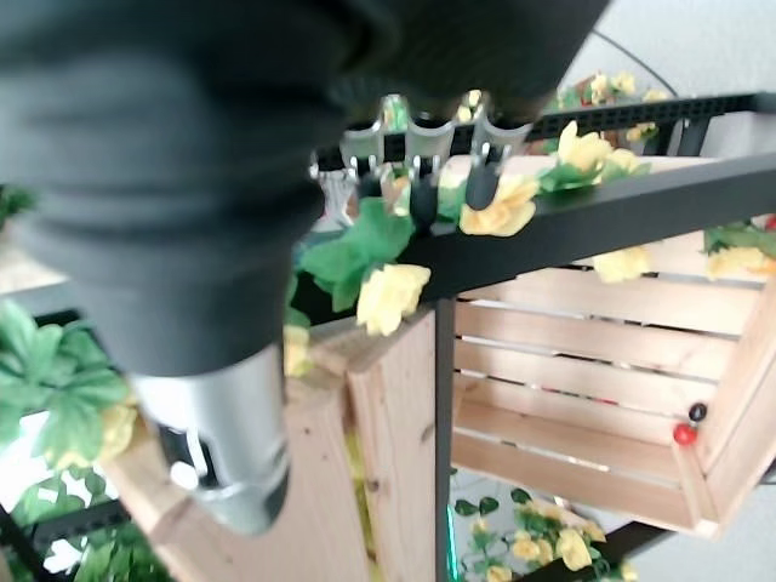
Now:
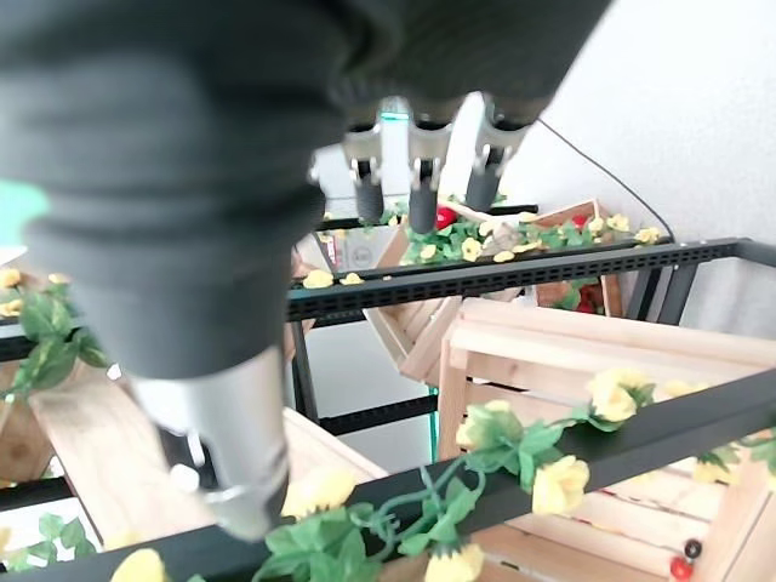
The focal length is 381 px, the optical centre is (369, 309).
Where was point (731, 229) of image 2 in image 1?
[747, 84]
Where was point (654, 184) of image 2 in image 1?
[661, 42]
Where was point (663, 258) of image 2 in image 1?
[672, 110]
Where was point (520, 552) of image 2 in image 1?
[518, 430]
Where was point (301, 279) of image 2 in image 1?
hidden
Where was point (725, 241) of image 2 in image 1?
[739, 94]
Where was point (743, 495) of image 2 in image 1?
[758, 347]
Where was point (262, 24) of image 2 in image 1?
on the gripper
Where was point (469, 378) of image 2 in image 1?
hidden
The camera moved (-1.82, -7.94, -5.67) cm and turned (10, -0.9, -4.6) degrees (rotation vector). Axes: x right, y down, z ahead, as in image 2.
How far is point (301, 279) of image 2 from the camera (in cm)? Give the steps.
In image 1: hidden, so can't triangulate
Estimated depth ~ 70.9 cm
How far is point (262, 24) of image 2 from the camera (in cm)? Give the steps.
In image 1: it moves with the camera, so can't triangulate
Estimated depth ~ 4.5 cm
